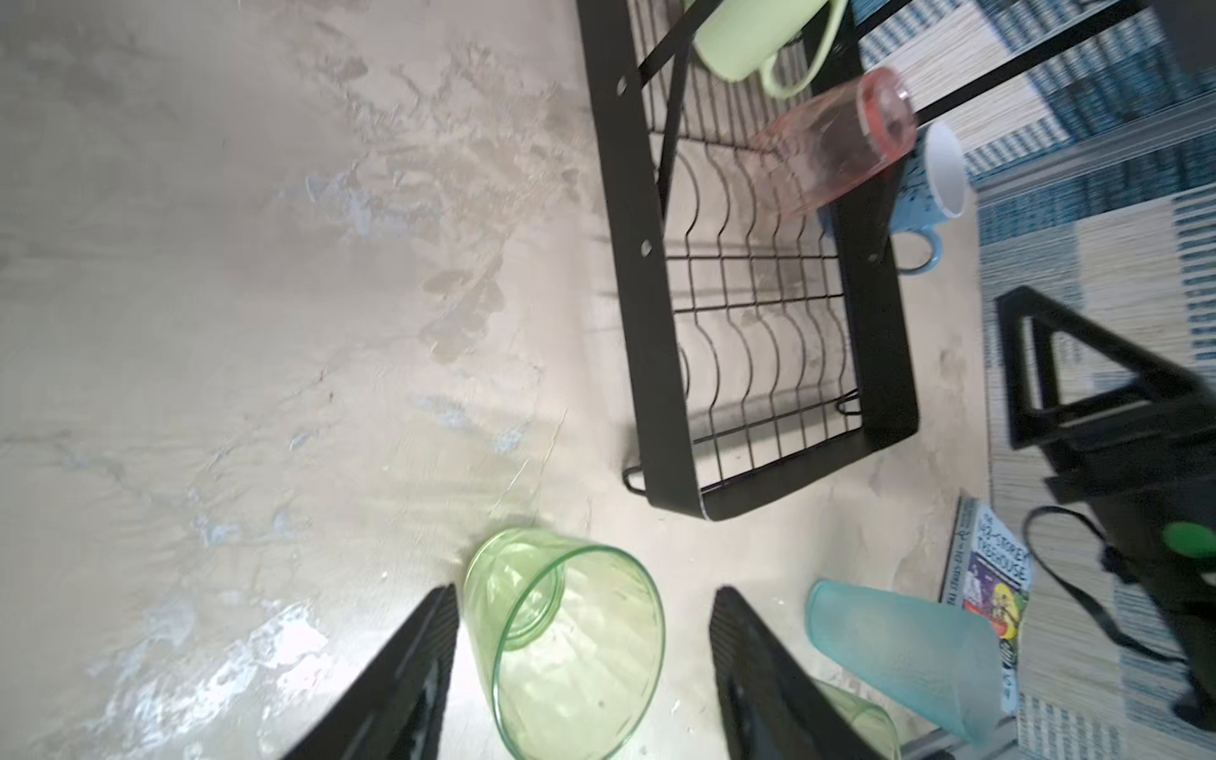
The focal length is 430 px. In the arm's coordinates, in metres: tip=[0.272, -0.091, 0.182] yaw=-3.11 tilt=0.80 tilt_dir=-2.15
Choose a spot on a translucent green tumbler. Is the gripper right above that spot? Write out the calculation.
Translucent green tumbler: pixel (563, 608)
Going straight down, the gripper lands at: (434, 510)
Gap right in the image ≈ 0.076 m
Gap up in the image ≈ -0.057 m
Image right, in the arm's axes = (cos(yaw), sin(yaw)) = (cos(-3.11), sin(-3.11)) = (-1.000, -0.032)
Image up, in the arm's axes = (-sin(yaw), cos(yaw)) = (0.032, -1.000)
Move = gap right × image right + gap up × image up = 0.076 × (-1.000, -0.032) + (-0.057) × (0.032, -1.000) = (-0.078, 0.055) m
Target = tip + move = (0.272, -0.091) + (-0.078, 0.055) = (0.194, -0.036) m
Distance to move = √((-0.078)² + 0.055²) = 0.095 m
Lined up (within 0.02 m)? 0.095 ≥ 0.02, so no
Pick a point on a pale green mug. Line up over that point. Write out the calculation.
Pale green mug: pixel (741, 38)
Going straight down, the gripper lands at: (434, 510)
Gap right in the image ≈ 0.191 m
Gap up in the image ≈ 0.317 m
Image right, in the arm's axes = (cos(yaw), sin(yaw)) = (cos(-3.11), sin(-3.11)) = (-1.000, -0.032)
Image up, in the arm's axes = (-sin(yaw), cos(yaw)) = (0.032, -1.000)
Move = gap right × image right + gap up × image up = 0.191 × (-1.000, -0.032) + 0.317 × (0.032, -1.000) = (-0.181, -0.323) m
Target = tip + move = (0.272, -0.091) + (-0.181, -0.323) = (0.091, -0.414) m
Distance to move = √((-0.181)² + (-0.323)²) = 0.370 m
Lined up before the move (within 0.02 m)? 0.370 ≥ 0.02, so no
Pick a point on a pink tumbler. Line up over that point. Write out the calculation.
Pink tumbler: pixel (850, 130)
Going straight down, the gripper lands at: (434, 510)
Gap right in the image ≈ 0.261 m
Gap up in the image ≈ 0.248 m
Image right, in the arm's axes = (cos(yaw), sin(yaw)) = (cos(-3.11), sin(-3.11)) = (-1.000, -0.032)
Image up, in the arm's axes = (-sin(yaw), cos(yaw)) = (0.032, -1.000)
Move = gap right × image right + gap up × image up = 0.261 × (-1.000, -0.032) + 0.248 × (0.032, -1.000) = (-0.253, -0.256) m
Target = tip + move = (0.272, -0.091) + (-0.253, -0.256) = (0.019, -0.347) m
Distance to move = √((-0.253)² + (-0.256)²) = 0.360 m
Lined up before the move (within 0.02 m)? 0.360 ≥ 0.02, so no
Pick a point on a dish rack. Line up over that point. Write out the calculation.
Dish rack: pixel (762, 307)
Going straight down, the gripper lands at: (434, 510)
Gap right in the image ≈ 0.273 m
Gap up in the image ≈ 0.147 m
Image right, in the arm's axes = (cos(yaw), sin(yaw)) = (cos(-3.11), sin(-3.11)) = (-1.000, -0.032)
Image up, in the arm's axes = (-sin(yaw), cos(yaw)) = (0.032, -1.000)
Move = gap right × image right + gap up × image up = 0.273 × (-1.000, -0.032) + 0.147 × (0.032, -1.000) = (-0.268, -0.156) m
Target = tip + move = (0.272, -0.091) + (-0.268, -0.156) = (0.004, -0.247) m
Distance to move = √((-0.268)² + (-0.156)²) = 0.310 m
Lined up before the move (within 0.02 m)? 0.310 ≥ 0.02, so no
